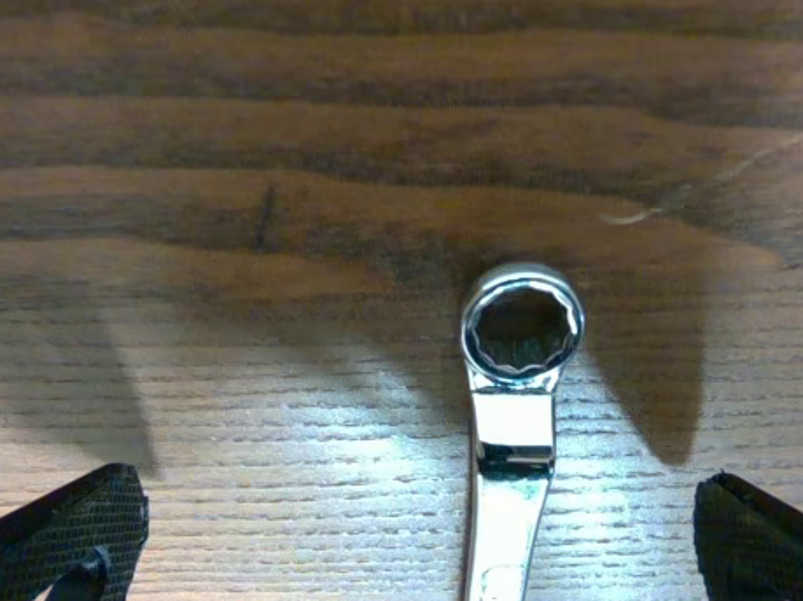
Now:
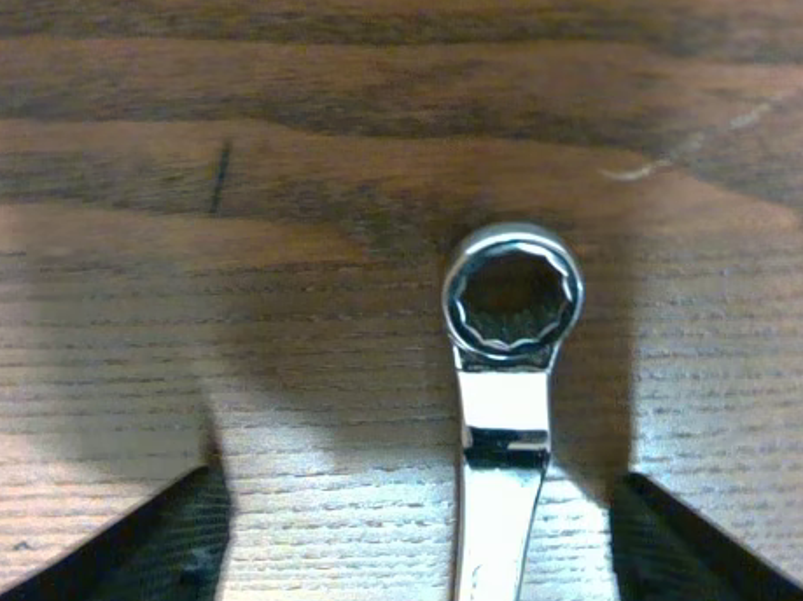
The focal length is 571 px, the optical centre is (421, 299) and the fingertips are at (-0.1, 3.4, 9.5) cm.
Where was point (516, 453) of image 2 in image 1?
[519, 466]
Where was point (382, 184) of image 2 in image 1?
[407, 225]
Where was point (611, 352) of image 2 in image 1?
[611, 376]
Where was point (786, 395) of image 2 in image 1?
[769, 417]
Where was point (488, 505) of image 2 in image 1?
[496, 514]
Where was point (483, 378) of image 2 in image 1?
[495, 399]
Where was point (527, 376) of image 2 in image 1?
[534, 398]
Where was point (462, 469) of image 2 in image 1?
[475, 480]
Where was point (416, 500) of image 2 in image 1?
[429, 509]
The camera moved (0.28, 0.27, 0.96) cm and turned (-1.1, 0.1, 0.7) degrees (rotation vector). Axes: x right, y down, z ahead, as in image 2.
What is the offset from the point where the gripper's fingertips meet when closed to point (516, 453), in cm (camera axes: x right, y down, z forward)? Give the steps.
Match in image 1: (519, 466)
Lens distortion: small
Without the rotation = (519, 466) rotated by (1.1, -0.1, -0.7) degrees = (519, 453)
Disparity in x = 519 − 516 = 3 px, too small to triangulate
Estimated depth ≈ 7.9 cm
Right of the camera = (x − centre x) × depth ÷ focal length = (516 − 421) × 7.9 ÷ 571 = 1.3 cm
Down from the camera = (y − centre y) × depth ÷ focal length = (453 − 299) × 7.9 ÷ 571 = 2.1 cm
Offset = (right, down, depth) − fingertips = (1.3, 2.1, 7.9) − (-0.1, 3.4, 9.5) = (1.4, -1.3, -1.6) cm
Between the fingers? no
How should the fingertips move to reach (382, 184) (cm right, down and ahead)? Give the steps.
Match in image 1: (407, 225)
Lens distortion: small
Without the rotation = (407, 225) rotated by (1.1, -0.1, -0.7) degrees = (405, 214)
Disparity in y = 214 − 184 = 30 px
Pixels from centre = 214 − 299 = -85 px
Depth = (focal length × move down − pixels from centre × move ahead) ÷ disparity = (571 × 0.27 − (-85) × 0.96) ÷ 30 = (154.17 − (-81.6)) ÷ 30 = 235.77 ÷ 30 = 7.9 cm
Right of the camera = (x − centre x) × depth ÷ focal length = (382 − 421) × 7.9 ÷ 571 = -0.5 cm
Down from the camera = (y − centre y) × depth ÷ focal length = (184 − 299) × 7.9 ÷ 571 = -1.6 cm
Offset = (right, down, depth) − fingertips = (-0.5, -1.6, 7.9) − (-0.1, 3.4, 9.5) = (-0.4, -5.0, -1.6) cm
Between the fingers? no
